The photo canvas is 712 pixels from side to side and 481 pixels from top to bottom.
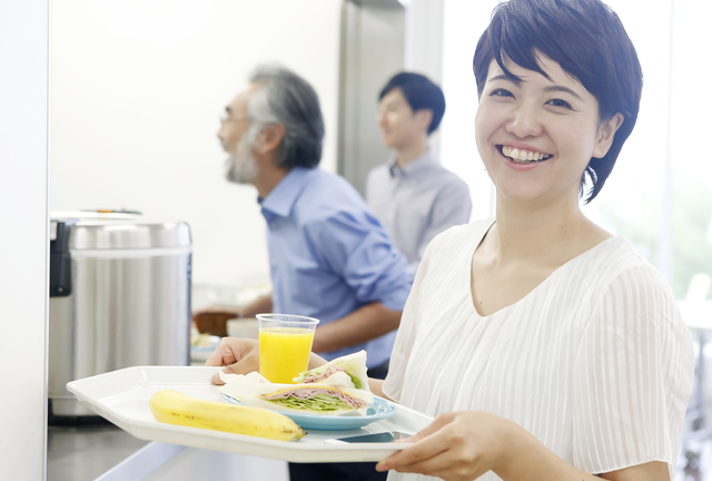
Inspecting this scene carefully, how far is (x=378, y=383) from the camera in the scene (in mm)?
1265

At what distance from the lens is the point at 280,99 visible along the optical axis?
2.11 meters

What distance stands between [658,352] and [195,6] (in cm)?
242

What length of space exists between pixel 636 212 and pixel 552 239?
458 cm

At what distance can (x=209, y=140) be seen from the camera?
2.82 m

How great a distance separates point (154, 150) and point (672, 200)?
169 inches

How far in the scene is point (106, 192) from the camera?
216 cm

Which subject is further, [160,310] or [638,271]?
[160,310]

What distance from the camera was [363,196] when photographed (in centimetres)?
384

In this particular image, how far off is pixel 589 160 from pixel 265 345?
61 centimetres

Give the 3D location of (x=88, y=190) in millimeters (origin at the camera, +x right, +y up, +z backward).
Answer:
(-847, 157, -2055)

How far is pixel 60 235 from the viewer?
110 centimetres

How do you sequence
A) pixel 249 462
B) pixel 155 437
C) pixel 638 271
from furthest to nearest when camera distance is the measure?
pixel 249 462 > pixel 638 271 > pixel 155 437

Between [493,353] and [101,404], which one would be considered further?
[493,353]

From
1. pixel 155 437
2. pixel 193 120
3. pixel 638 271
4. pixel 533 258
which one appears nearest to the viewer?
pixel 155 437

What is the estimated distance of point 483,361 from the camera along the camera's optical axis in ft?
3.39

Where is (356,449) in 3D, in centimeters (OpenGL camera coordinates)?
(0, -23, -72)

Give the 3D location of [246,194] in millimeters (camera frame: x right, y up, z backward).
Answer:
(-515, 217, -3049)

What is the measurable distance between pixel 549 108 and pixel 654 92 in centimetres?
471

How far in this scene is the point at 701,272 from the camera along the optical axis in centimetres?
529

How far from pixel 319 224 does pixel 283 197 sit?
7.4 inches

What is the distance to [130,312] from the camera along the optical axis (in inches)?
46.0

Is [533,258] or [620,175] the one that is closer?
[533,258]
